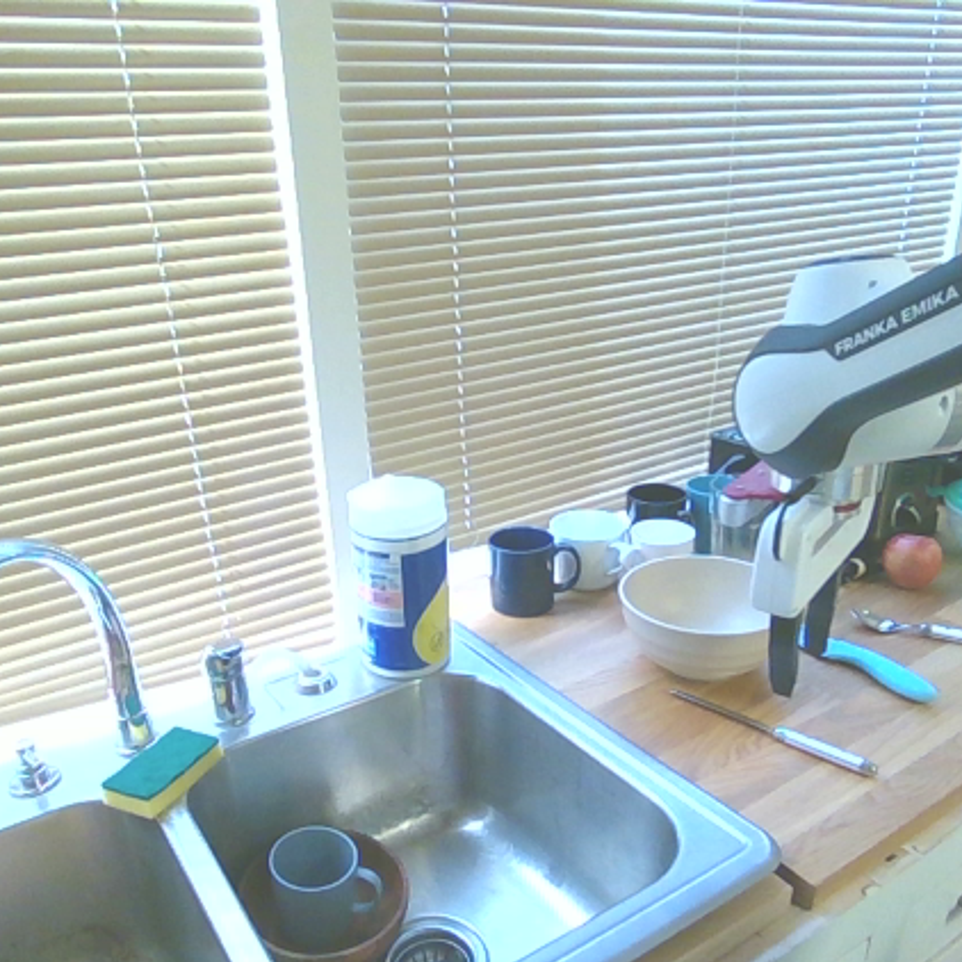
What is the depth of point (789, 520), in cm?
66.4
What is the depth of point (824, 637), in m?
0.81
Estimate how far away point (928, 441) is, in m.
0.57
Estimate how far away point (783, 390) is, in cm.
55.6
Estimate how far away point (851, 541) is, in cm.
76.7
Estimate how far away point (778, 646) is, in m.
0.74
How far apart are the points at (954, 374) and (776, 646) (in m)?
0.33
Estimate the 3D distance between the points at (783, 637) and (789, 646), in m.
0.009
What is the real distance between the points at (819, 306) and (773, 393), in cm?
12.8
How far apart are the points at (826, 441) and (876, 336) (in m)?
0.07
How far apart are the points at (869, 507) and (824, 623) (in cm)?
11.0
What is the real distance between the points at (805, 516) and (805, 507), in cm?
1.9
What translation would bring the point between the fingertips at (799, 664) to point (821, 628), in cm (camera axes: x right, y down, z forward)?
2.8, -3.1, 1.7
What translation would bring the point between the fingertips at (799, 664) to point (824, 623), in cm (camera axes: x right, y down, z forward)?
2.9, -3.5, 1.5
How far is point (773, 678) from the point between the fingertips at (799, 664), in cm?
5.0
